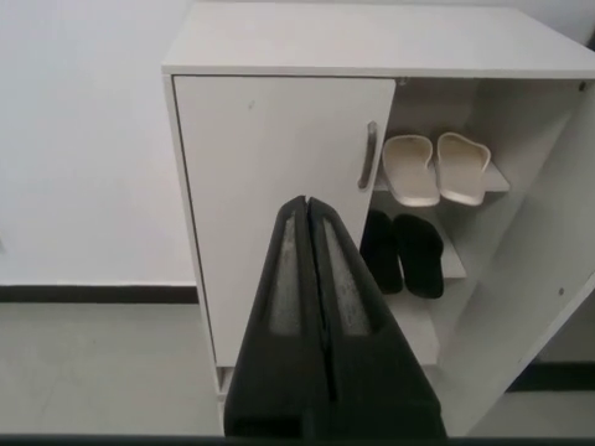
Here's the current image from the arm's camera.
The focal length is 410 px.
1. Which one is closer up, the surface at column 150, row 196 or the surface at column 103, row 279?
The surface at column 150, row 196.
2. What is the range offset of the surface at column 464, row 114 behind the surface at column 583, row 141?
26.2 cm.
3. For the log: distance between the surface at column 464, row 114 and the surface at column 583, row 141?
28.1 cm.
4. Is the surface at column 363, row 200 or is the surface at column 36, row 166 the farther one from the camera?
The surface at column 36, row 166.
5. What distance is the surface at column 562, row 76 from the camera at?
41.7 cm.
